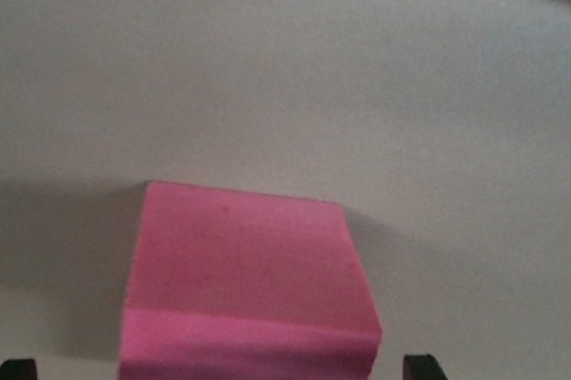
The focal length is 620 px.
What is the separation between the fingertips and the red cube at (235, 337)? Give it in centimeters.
It's 3.1cm.

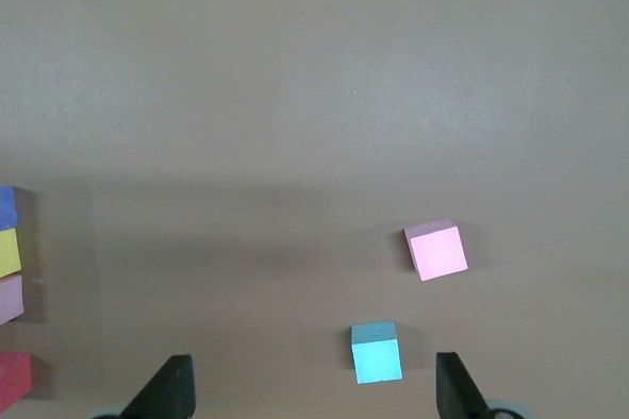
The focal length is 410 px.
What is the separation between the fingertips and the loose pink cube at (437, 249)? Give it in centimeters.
It's 38.5cm.

